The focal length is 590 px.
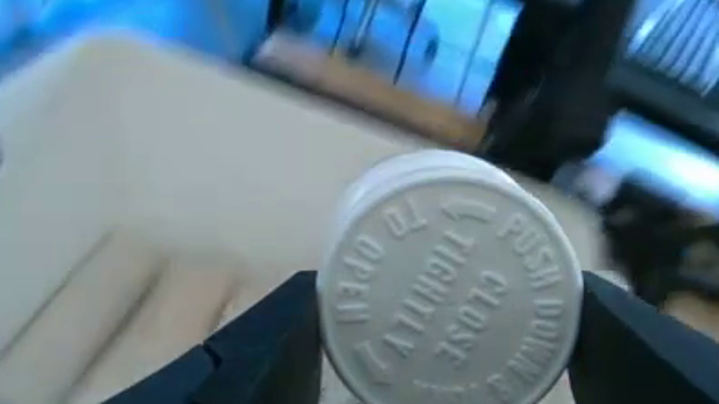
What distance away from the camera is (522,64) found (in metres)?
0.934

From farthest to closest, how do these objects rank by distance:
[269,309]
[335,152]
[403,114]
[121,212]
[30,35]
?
[30,35] → [403,114] → [121,212] → [335,152] → [269,309]

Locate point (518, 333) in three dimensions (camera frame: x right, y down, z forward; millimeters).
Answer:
(26, 21, 95)

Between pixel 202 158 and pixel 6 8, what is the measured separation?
7.889 feet

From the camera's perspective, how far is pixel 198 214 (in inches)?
18.74

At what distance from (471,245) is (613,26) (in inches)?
21.36

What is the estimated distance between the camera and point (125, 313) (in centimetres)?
47.6

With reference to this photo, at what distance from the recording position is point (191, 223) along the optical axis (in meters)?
0.485

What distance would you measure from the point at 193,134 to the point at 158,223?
0.103 meters

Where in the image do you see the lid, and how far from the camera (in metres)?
(383, 392), 0.098 metres

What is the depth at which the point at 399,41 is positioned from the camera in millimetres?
2755

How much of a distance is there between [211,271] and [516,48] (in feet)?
2.111

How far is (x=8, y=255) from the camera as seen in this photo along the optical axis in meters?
0.412

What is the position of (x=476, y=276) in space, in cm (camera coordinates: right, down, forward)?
(1.9, 1.2, 9.4)

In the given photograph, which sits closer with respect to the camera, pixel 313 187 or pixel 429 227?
pixel 429 227

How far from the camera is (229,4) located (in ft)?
8.931

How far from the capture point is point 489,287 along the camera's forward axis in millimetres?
94

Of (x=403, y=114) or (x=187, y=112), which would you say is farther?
(x=403, y=114)
